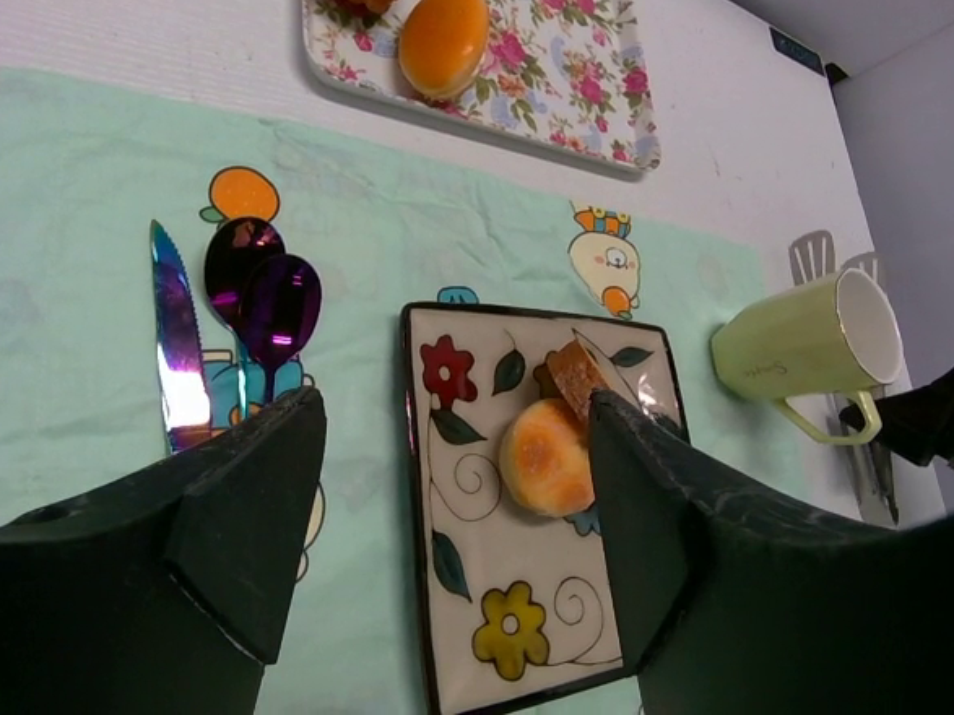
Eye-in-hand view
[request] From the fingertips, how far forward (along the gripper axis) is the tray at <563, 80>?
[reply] 38cm
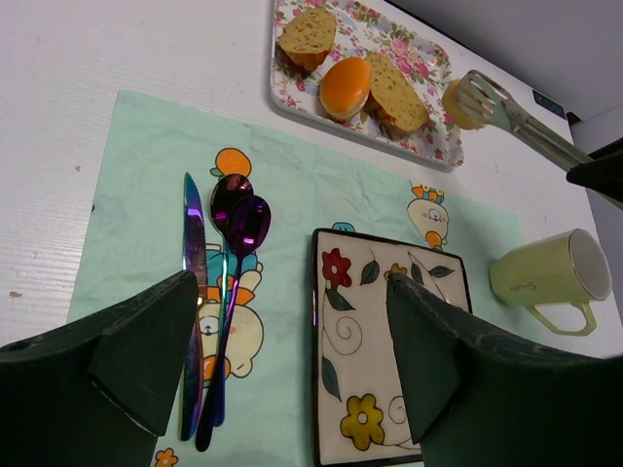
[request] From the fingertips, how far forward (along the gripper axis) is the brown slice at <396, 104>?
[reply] 35cm
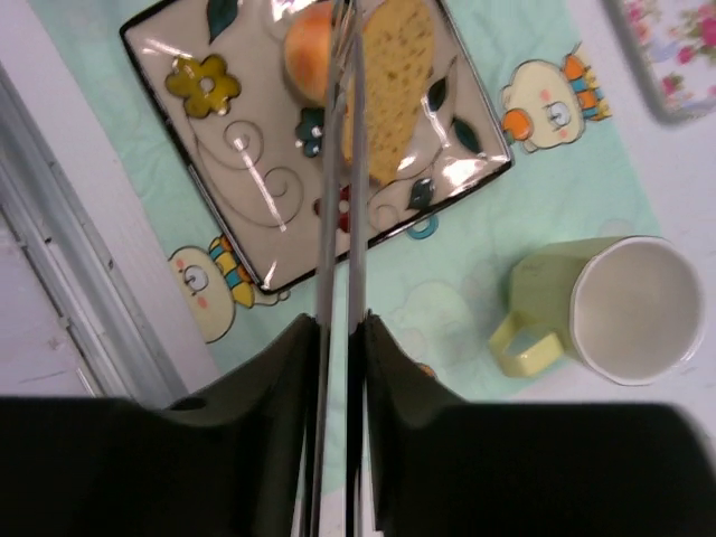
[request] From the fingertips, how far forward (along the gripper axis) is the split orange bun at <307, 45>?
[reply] 21cm
